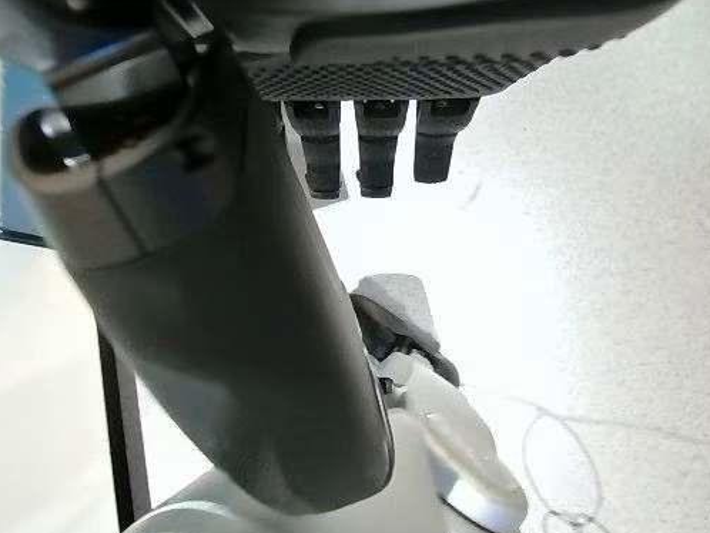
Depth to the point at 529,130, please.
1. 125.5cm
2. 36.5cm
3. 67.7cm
3
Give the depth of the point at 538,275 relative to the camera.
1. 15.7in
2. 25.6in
2
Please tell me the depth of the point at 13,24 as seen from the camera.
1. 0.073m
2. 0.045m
2
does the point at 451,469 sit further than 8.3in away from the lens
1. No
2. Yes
2
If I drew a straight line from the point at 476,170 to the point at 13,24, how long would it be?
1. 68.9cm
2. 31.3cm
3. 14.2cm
1
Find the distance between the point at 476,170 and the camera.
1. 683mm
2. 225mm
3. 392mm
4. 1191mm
1
